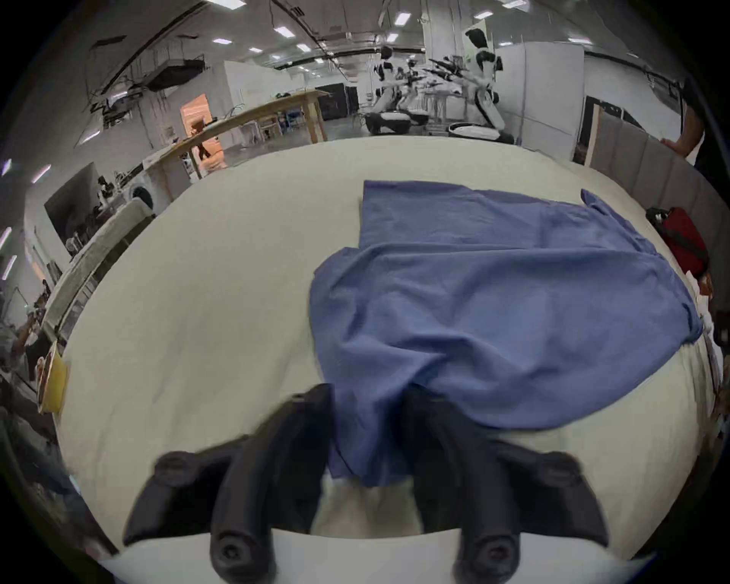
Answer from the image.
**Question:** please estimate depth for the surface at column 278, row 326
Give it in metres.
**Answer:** 0.17m

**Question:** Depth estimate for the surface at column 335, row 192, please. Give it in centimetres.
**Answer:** 33cm

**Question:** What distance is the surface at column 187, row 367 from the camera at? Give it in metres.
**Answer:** 0.15m

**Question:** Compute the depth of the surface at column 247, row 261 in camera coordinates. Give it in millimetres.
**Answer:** 234mm

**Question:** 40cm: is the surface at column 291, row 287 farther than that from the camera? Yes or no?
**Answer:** no

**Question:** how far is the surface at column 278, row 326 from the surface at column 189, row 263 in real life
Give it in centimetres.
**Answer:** 24cm

